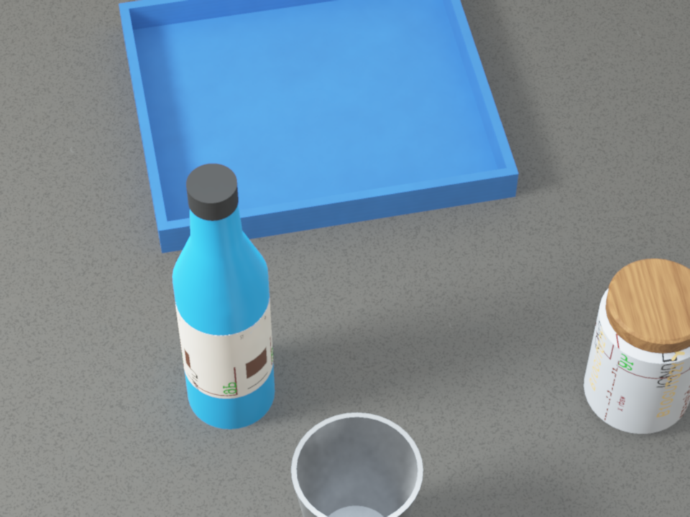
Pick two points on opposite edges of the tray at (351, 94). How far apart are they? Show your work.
Physical span ≈ 26.7 cm
Edges: (140, 128), (484, 73)
Span in the image = √((484 − 140)² + (128 − 73)²) = 348 px
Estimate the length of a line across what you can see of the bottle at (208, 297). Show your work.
Physical span ≈ 5.8 cm
Edges: (175, 300), (269, 292)
Span in the image = √((269 − 175)² + (300 − 292)²) = 94 px
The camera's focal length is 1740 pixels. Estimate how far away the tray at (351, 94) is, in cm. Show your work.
Depth = focal length × physical span / span in the image = 1740 × 26.7 / 348 = 133.5 cm
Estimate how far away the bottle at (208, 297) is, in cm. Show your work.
Depth = focal length × physical span / span in the image = 1740 × 5.8 / 94 = 107.4 cm
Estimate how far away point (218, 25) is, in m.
1.406
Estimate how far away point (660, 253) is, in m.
1.276
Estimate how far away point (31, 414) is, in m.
1.193
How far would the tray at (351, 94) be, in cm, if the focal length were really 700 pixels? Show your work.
Depth = focal length × physical span / span in the image = 700 × 26.7 / 348 = 53.7 cm
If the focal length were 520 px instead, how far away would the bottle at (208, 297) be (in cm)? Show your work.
Depth = focal length × physical span / span in the image = 520 × 5.8 / 94 = 32.1 cm
